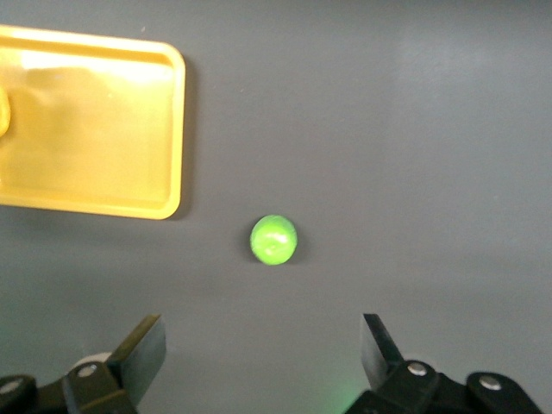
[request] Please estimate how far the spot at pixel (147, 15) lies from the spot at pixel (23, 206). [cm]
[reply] 37.6 centimeters
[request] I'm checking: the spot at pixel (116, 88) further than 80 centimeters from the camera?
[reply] no
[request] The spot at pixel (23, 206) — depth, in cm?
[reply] 56.0 centimeters
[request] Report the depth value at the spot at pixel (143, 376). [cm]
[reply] 12.9 centimeters
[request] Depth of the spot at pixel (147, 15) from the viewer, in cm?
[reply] 49.9 centimeters
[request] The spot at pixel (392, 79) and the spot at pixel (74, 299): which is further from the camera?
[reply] the spot at pixel (74, 299)
